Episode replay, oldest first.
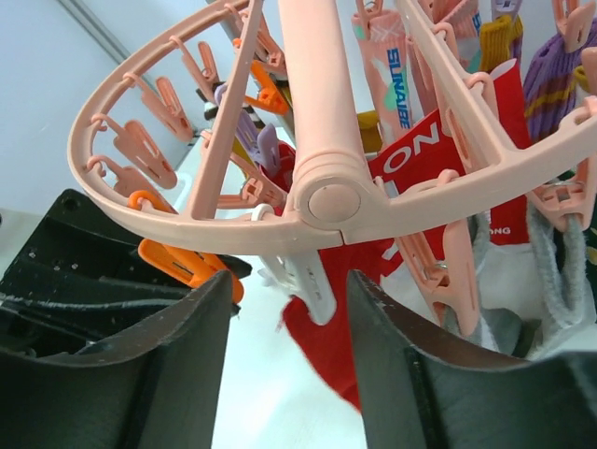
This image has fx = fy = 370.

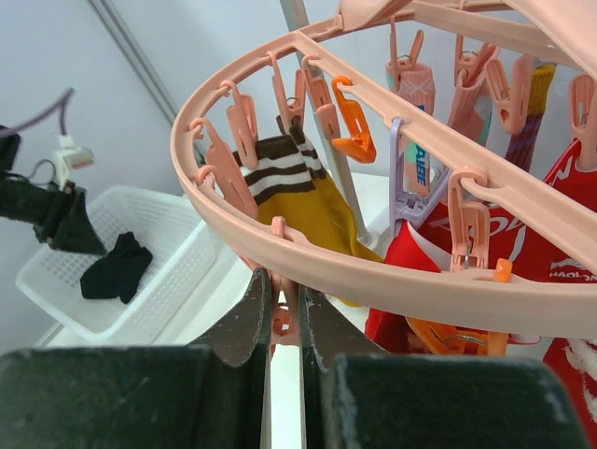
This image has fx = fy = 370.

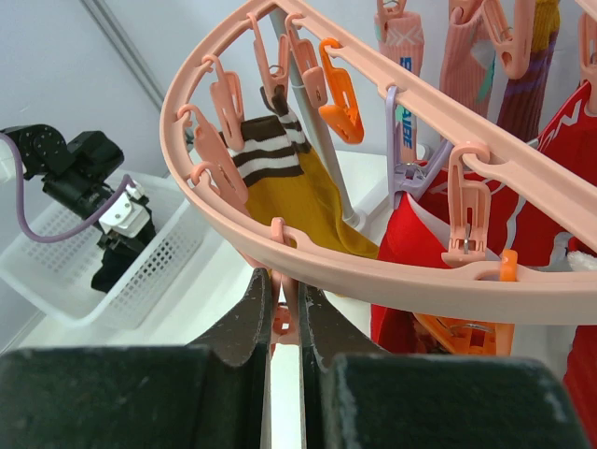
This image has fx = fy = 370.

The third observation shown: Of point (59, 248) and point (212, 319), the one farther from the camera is point (59, 248).
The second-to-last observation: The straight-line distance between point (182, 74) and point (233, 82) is 60.1 cm.
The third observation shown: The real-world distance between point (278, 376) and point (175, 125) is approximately 14.9 cm.
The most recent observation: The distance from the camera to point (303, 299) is 11.1 cm.
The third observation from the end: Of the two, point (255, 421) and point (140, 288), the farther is point (255, 421).
